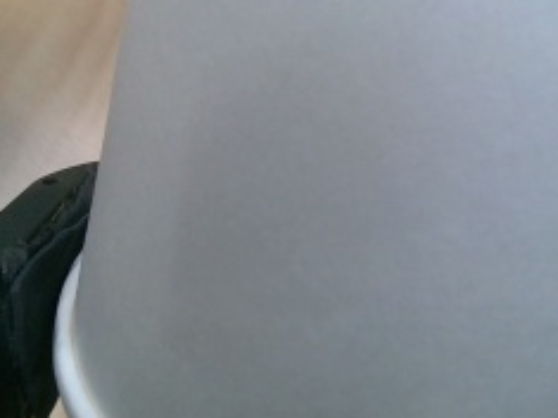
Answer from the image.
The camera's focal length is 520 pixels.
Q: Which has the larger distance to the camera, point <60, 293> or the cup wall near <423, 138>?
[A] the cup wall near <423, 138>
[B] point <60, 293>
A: B
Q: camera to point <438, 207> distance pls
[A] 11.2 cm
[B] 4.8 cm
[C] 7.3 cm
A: B
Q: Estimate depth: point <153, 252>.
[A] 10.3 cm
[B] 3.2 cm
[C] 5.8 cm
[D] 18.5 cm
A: C
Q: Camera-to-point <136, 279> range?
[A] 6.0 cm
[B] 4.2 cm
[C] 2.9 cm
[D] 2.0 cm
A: A
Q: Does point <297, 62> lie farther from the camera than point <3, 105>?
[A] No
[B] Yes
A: A
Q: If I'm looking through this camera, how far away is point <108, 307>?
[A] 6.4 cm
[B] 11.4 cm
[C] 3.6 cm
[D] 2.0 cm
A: A
